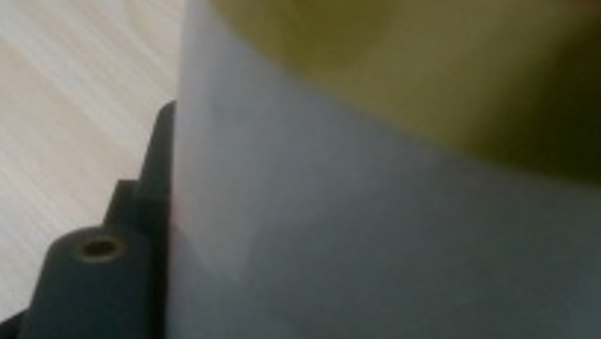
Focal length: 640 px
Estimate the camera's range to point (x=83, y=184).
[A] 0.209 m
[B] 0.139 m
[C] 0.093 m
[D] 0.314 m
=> [A] 0.209 m
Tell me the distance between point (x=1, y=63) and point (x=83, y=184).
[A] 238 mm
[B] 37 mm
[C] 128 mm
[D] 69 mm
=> [D] 69 mm
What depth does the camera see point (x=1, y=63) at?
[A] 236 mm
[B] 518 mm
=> [A] 236 mm
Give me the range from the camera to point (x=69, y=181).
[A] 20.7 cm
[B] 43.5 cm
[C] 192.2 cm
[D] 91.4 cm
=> [A] 20.7 cm
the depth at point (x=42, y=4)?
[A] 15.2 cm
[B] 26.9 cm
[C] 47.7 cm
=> [B] 26.9 cm
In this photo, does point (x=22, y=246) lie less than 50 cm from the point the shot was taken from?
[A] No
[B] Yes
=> [B] Yes
